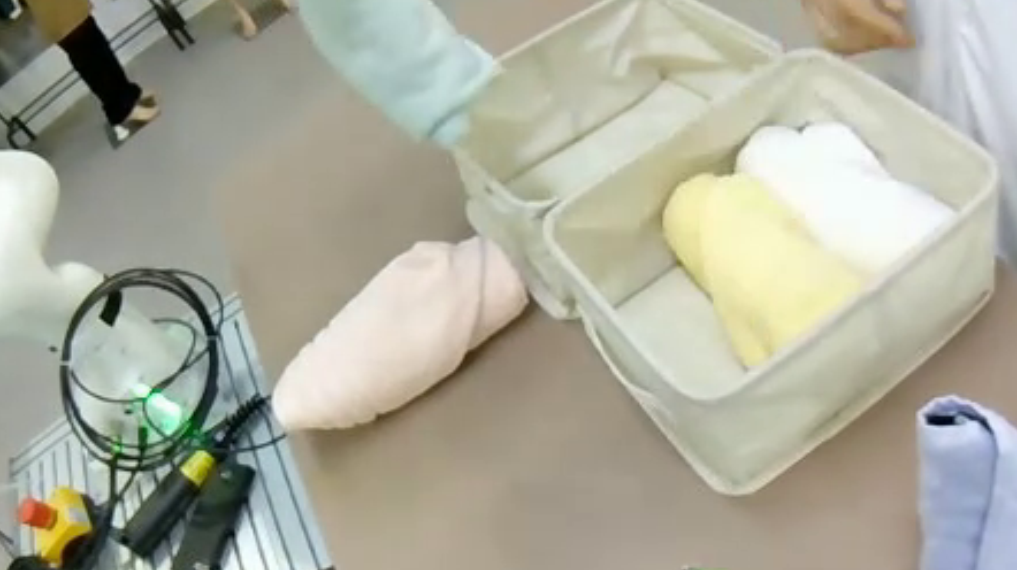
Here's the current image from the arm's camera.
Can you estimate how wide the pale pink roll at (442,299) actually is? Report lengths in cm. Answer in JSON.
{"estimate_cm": 10.3}
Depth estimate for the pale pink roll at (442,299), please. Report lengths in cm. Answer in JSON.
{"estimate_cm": 70.1}
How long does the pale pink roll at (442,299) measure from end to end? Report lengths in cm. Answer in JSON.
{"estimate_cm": 23.4}
